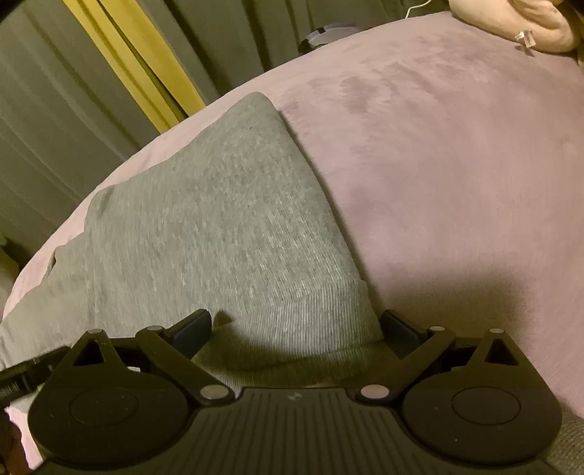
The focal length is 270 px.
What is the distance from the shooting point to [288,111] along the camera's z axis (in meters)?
0.259

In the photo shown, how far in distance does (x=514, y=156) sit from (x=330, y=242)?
6.49 inches

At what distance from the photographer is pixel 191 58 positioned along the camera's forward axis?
0.697 metres

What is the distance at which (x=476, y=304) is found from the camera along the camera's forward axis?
0.127 meters

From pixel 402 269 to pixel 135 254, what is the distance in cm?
18.1

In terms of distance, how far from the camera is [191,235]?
0.163 m

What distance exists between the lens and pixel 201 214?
6.58 inches

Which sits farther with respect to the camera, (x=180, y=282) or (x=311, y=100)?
(x=311, y=100)

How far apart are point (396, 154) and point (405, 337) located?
0.144 metres

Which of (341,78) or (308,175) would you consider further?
(341,78)

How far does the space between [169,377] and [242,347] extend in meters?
0.063

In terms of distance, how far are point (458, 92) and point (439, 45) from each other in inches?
4.92

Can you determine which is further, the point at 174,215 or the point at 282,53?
the point at 282,53

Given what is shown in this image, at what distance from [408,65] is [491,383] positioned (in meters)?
0.315

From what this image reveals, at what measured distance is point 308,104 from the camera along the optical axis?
254 mm

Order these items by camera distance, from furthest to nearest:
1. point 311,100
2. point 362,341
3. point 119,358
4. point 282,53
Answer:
1. point 282,53
2. point 311,100
3. point 362,341
4. point 119,358

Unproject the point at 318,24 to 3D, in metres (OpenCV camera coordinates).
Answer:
(0.074, -0.836, 0.748)

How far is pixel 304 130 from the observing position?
9.24 inches

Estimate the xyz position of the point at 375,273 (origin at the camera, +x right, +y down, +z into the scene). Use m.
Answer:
(0.046, 0.014, 0.157)

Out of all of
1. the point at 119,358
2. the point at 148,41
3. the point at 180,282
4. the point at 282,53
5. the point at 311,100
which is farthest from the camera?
the point at 282,53

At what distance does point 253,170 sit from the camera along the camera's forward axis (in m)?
0.170

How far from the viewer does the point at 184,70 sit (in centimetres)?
72.2

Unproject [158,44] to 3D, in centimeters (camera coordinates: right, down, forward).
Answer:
(-47.3, -69.4, 62.5)
